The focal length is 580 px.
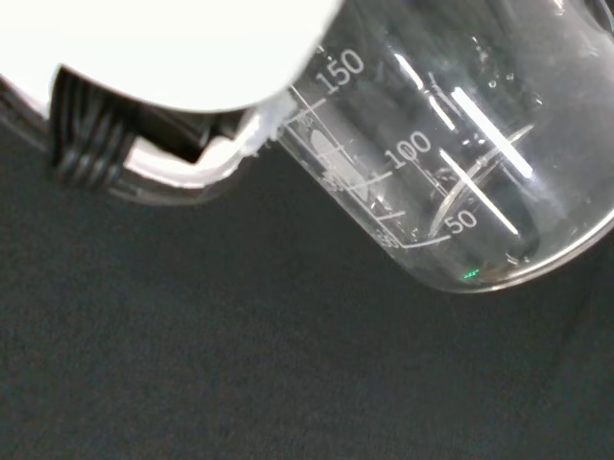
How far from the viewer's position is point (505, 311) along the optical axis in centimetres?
31.0

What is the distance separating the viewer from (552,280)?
12.44 inches

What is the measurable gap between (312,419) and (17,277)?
0.15 m

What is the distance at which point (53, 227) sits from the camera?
0.24 metres

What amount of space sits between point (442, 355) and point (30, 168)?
0.695ft

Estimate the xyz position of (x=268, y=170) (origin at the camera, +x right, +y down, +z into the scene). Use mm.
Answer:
(-19, -28, 266)

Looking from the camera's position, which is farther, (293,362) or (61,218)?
(293,362)

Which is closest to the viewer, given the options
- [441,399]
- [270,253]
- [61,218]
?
[61,218]

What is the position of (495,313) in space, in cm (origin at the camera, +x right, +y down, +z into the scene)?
(9.7, 4.4, 30.9)

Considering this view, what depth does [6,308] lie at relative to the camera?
24.2cm

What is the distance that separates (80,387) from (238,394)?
0.07 meters

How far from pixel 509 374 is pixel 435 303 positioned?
0.201 ft

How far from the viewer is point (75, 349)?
252 millimetres

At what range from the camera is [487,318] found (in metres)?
0.31

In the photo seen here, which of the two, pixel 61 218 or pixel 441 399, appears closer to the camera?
pixel 61 218

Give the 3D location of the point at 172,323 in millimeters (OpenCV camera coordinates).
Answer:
(-61, 41, 262)

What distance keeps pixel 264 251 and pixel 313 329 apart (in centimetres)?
4.5

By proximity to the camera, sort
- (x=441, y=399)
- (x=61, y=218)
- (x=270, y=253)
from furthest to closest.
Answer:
(x=441, y=399) > (x=270, y=253) > (x=61, y=218)

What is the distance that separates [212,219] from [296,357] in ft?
0.26

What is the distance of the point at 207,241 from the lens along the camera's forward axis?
262 mm

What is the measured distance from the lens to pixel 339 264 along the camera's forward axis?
0.923ft

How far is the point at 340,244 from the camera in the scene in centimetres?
28.0

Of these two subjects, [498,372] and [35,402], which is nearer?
[35,402]
